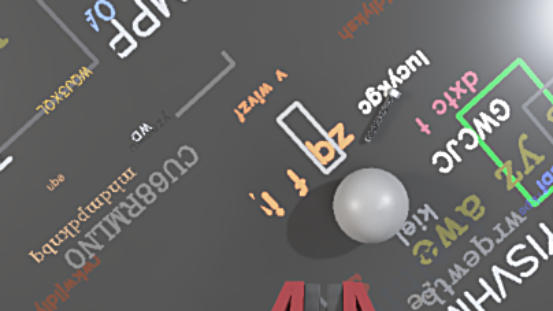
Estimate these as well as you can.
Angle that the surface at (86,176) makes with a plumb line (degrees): 90
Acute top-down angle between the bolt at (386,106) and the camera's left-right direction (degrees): 61
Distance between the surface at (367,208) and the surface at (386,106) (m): 0.06
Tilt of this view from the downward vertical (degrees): 2
